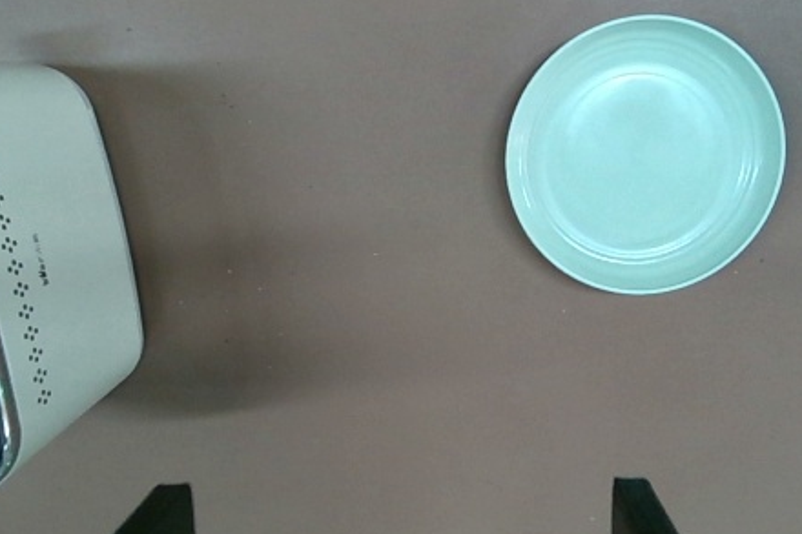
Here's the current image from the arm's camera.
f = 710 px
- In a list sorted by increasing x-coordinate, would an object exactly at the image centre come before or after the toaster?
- after
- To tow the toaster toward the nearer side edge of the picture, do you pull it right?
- no
